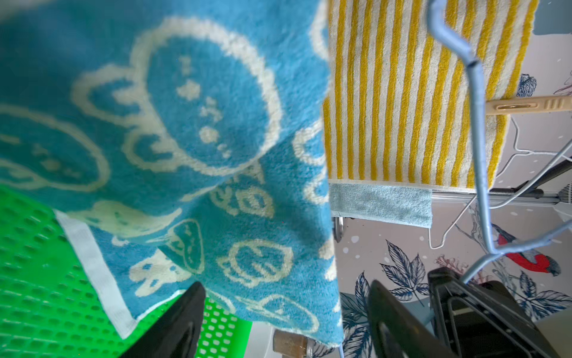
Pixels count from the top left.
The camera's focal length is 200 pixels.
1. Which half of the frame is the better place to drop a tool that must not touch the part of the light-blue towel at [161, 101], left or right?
right
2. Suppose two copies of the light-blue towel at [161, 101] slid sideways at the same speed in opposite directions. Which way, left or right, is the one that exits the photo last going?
right
